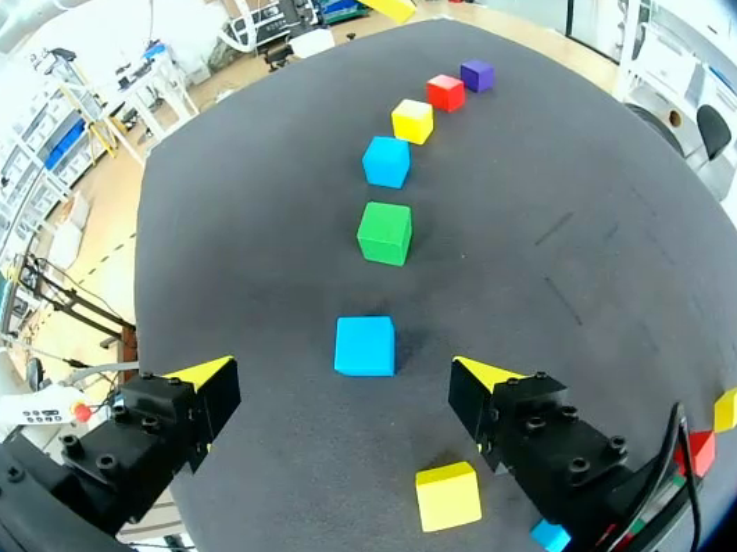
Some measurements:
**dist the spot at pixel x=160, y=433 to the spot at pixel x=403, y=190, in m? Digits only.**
0.230

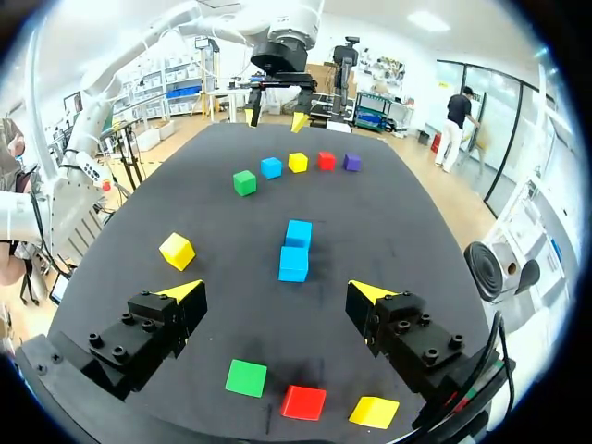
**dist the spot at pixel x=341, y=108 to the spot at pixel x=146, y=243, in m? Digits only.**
2.680

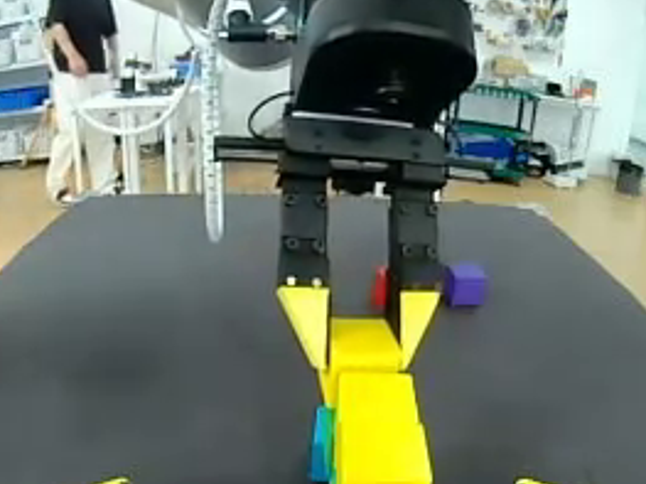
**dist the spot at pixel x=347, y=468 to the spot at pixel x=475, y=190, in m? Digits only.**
3.831

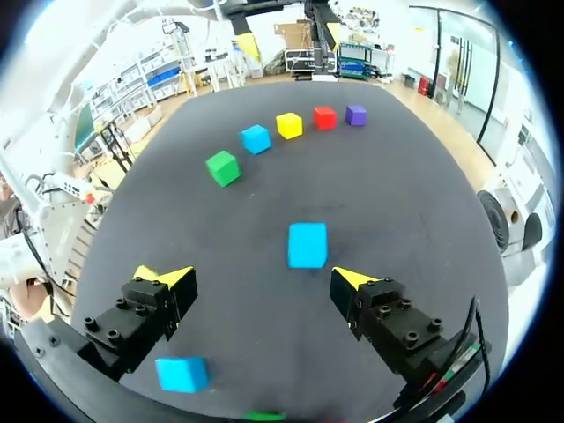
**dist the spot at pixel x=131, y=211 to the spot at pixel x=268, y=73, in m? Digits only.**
4.081

